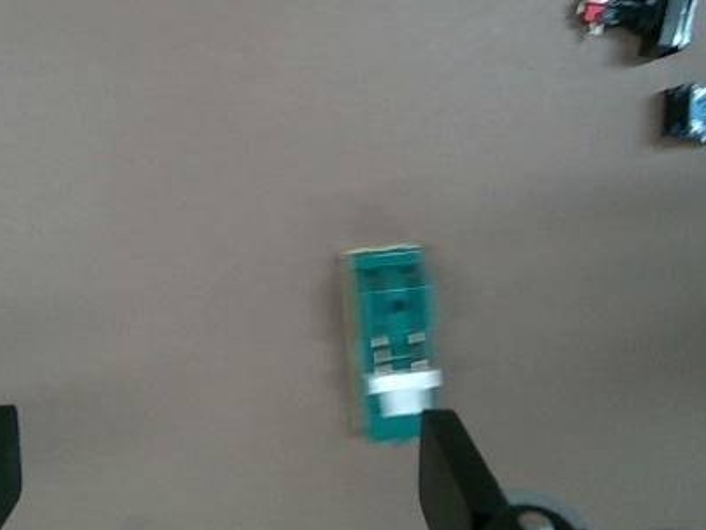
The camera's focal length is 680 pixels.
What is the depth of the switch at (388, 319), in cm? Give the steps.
Actual span ~ 12.2 cm
Endpoints: (383, 246), (398, 442)
Span in the image = sqrt((398 - 383)**2 + (442 - 246)**2) = 197 px
Depth = focal length * actual span / span in the image = 680 * 12.2 / 197 = 42.1 cm
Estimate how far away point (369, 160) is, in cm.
44.4
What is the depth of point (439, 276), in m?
0.450
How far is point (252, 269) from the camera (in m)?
0.445
